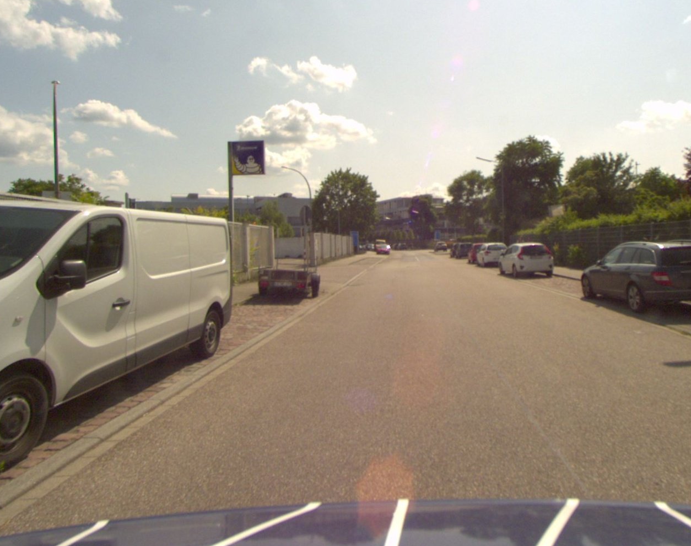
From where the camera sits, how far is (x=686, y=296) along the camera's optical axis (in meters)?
8.58

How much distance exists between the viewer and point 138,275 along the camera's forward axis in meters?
5.41

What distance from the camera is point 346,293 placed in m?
17.7

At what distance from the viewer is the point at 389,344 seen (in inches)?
329

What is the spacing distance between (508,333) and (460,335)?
950 millimetres

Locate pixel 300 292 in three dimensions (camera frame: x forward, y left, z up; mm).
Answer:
(16757, 1355, -616)

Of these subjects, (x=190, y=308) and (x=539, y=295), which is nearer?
(x=190, y=308)

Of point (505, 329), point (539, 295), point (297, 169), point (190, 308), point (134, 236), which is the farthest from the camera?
point (297, 169)

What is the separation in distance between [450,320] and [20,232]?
7.66m

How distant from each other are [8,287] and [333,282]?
18221 millimetres

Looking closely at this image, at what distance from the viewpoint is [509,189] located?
4453 cm

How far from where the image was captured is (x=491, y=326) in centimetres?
940

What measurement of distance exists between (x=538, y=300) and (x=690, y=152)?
1440 cm

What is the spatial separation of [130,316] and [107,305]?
1.48 ft

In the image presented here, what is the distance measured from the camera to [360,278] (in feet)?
81.7

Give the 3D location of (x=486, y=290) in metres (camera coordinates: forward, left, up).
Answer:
(16.15, -4.73, -0.57)

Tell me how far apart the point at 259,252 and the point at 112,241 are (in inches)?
711

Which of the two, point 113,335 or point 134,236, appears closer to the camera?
point 113,335

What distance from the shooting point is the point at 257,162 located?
22.6 meters

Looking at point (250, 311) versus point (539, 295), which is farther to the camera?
point (539, 295)

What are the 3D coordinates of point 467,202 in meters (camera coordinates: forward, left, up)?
(70.66, -18.11, 10.25)

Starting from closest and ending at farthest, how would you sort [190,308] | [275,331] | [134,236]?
1. [134,236]
2. [190,308]
3. [275,331]

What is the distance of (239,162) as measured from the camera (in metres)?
22.8
